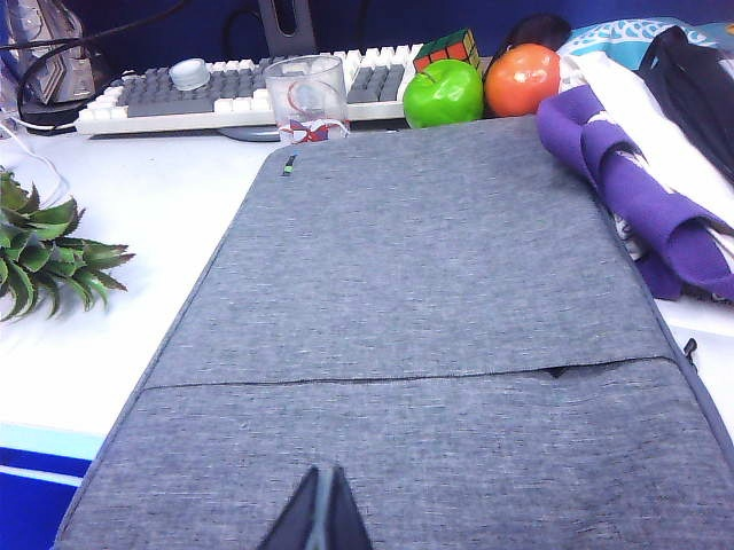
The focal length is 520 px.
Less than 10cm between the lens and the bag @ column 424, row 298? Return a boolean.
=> false
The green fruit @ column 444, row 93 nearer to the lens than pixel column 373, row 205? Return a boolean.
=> false
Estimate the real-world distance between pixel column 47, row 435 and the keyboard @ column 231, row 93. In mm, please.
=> about 484mm
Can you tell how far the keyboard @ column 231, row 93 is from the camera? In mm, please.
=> about 658mm
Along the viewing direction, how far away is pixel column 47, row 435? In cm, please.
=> about 29.1cm
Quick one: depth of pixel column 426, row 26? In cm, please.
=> about 69.3cm
